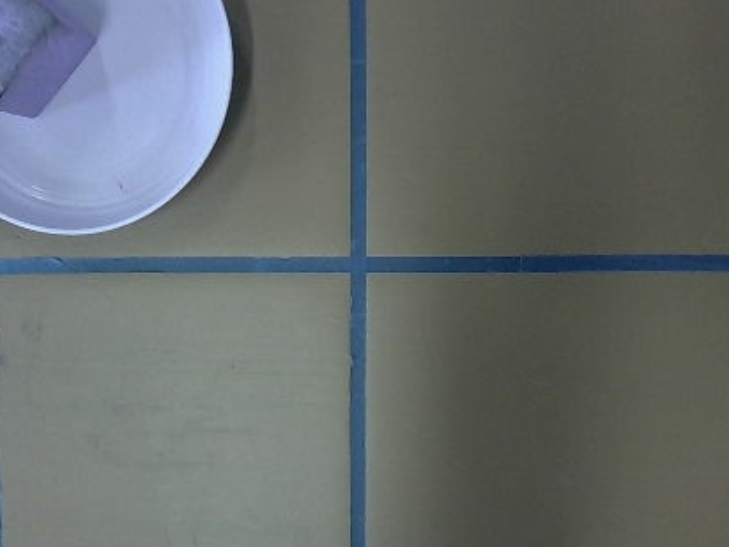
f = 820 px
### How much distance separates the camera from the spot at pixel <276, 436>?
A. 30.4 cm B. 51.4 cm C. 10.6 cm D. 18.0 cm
B.

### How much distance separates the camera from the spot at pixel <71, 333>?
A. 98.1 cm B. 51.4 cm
B.

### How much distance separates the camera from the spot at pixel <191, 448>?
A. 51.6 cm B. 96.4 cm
A.

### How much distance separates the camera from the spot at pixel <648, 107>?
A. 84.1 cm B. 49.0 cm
B.

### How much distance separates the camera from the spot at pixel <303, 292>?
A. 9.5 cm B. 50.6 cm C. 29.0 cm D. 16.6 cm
B.

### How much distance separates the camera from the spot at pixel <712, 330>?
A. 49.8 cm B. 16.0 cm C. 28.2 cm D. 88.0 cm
A.

